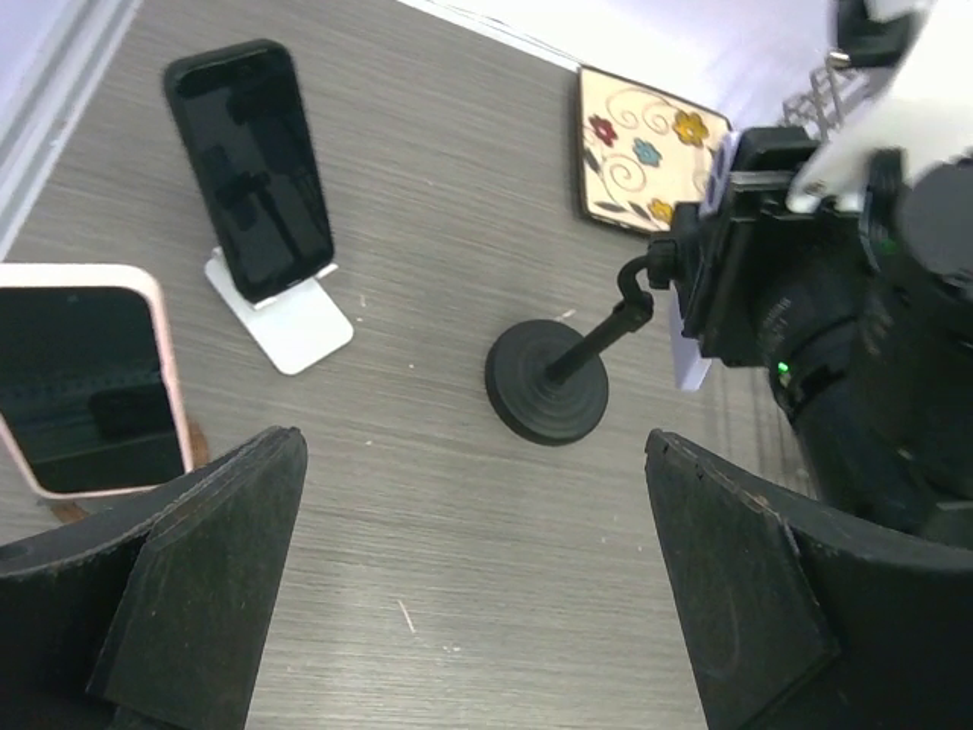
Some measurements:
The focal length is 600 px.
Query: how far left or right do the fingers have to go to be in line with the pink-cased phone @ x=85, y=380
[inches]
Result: left by 6.9 inches
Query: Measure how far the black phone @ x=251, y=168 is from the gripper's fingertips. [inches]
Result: roughly 10.9 inches
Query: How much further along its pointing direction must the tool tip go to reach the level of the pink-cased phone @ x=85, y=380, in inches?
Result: roughly 3.3 inches
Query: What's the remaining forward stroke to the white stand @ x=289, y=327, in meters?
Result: roughly 0.231 meters
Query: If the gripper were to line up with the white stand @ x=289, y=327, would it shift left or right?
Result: left
